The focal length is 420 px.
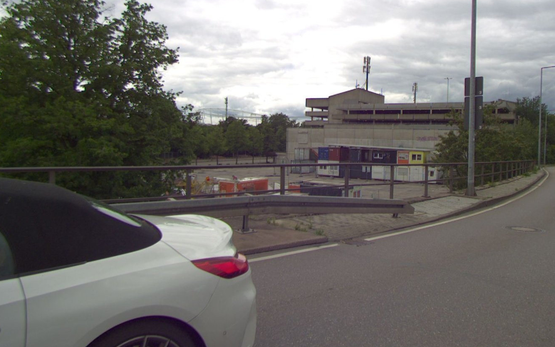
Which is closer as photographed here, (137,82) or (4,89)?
(4,89)

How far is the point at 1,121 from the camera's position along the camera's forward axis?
1463 centimetres

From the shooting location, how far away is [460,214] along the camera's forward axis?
34.2 ft

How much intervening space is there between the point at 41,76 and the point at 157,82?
166 inches

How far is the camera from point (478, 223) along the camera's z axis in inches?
353

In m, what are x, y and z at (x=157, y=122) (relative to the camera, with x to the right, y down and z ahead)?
(-5.00, -2.10, 17.71)

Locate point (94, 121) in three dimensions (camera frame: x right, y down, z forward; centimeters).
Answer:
(-628, -174, 1469)

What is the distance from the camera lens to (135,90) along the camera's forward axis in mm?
18659

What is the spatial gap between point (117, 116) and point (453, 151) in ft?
79.2

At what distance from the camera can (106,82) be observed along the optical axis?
17565 millimetres

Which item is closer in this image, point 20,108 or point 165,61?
point 20,108

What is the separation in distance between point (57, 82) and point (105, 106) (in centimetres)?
238

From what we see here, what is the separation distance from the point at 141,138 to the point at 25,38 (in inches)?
196

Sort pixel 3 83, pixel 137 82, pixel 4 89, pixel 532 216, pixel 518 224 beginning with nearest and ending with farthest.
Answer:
pixel 518 224 → pixel 532 216 → pixel 3 83 → pixel 4 89 → pixel 137 82

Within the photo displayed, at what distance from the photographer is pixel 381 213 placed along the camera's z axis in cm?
942

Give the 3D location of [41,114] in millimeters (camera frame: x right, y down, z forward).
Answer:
(-8424, -2073, 15353)

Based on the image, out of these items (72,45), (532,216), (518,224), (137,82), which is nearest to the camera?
(518,224)

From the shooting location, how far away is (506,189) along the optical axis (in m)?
16.3

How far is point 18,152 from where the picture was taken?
46.1ft

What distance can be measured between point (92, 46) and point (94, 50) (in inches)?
77.8

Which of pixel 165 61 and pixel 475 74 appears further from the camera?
pixel 165 61

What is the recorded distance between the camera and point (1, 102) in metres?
14.2

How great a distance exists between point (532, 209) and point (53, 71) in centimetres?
1791
